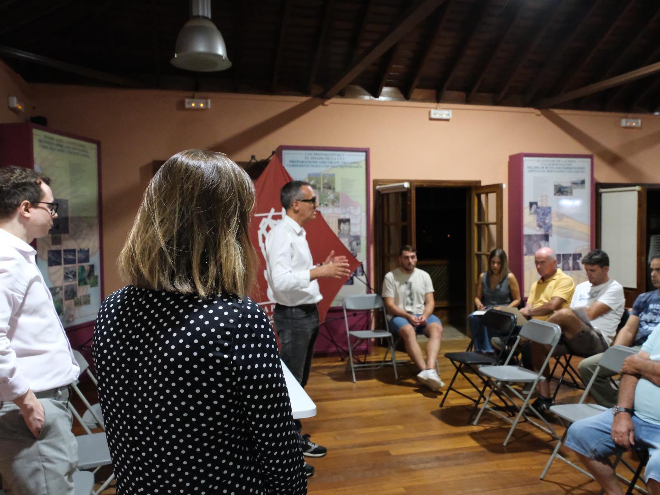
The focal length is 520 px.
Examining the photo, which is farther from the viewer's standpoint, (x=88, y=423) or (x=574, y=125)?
(x=574, y=125)

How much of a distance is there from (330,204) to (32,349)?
493 cm

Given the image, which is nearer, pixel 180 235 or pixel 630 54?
pixel 180 235

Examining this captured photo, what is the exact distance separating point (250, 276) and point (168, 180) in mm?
247

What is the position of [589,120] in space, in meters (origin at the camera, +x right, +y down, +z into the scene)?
(3.80, -1.87, 7.63)

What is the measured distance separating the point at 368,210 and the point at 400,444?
140 inches

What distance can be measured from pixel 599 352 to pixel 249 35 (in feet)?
16.0

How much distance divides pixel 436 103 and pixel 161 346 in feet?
22.2

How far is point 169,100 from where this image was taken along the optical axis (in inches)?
251

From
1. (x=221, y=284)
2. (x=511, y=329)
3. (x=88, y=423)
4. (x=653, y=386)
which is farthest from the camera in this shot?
(x=511, y=329)

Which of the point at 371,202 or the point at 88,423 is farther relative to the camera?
the point at 371,202

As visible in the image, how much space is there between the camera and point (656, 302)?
394cm

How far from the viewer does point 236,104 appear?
6.55 metres

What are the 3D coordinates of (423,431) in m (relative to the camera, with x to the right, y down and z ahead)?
(0.72, 1.42, 4.05)

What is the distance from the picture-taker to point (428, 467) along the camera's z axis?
11.2ft

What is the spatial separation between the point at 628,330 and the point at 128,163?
17.9 ft

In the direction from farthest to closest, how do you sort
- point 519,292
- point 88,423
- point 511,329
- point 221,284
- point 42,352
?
point 519,292 > point 511,329 > point 88,423 > point 42,352 > point 221,284

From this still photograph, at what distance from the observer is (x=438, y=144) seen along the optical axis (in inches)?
281

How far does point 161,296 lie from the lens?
1.00m

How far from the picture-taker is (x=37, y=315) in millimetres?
1966

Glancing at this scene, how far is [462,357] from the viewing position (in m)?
4.46

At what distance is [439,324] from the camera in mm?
5647

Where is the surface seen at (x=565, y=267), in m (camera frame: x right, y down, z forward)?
(3.24, 0.27, 7.17)
